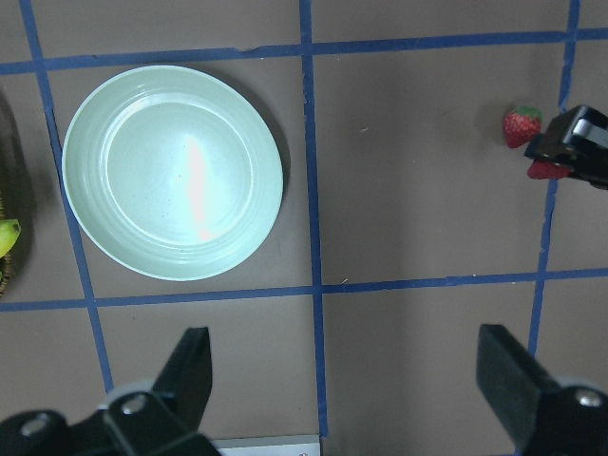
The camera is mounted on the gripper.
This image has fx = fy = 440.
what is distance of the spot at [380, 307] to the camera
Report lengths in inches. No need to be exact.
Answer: 19 inches
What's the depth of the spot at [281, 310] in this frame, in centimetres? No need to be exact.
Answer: 47 centimetres
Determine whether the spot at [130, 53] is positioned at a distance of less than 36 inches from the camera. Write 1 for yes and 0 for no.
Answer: 1
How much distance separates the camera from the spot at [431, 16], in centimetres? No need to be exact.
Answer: 39 centimetres
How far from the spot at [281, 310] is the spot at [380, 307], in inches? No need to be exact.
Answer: 4 inches
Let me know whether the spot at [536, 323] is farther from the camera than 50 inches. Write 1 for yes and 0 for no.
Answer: 0
